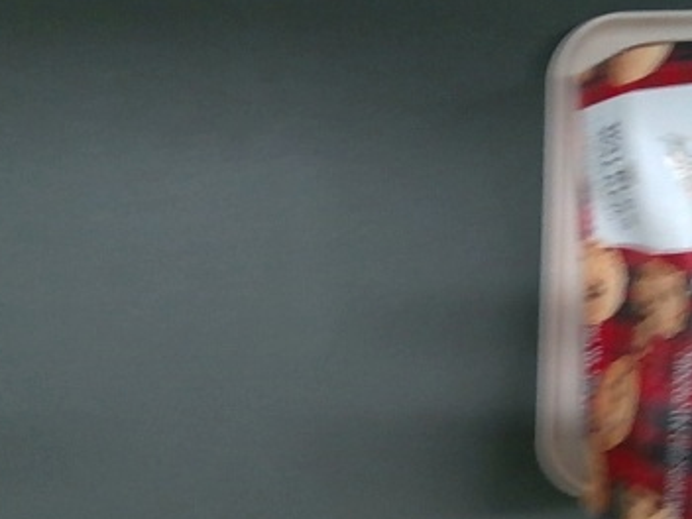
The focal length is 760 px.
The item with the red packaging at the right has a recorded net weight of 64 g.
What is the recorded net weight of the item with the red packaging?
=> 64 g
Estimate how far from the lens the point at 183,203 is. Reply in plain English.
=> That's 17.2 inches.
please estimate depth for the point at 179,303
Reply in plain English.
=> It's about 17.4 inches away.
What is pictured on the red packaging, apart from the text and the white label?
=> Round, golden-brown baked items resembling cookies.
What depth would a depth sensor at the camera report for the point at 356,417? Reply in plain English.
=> 17.4 inches from the camera.
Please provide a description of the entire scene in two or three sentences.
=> The photo shows a plain, dark grey surface that is mostly empty. At the right edge, partly out of frame, is a pale tray-like container with rounded corners, holding or bearing red packaging with pictures of round, golden-brown food and a white label.
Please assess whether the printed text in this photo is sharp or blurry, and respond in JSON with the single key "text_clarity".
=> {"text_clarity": "blurry"}
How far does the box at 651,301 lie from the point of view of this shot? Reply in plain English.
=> I'd estimate 14.0 inches.
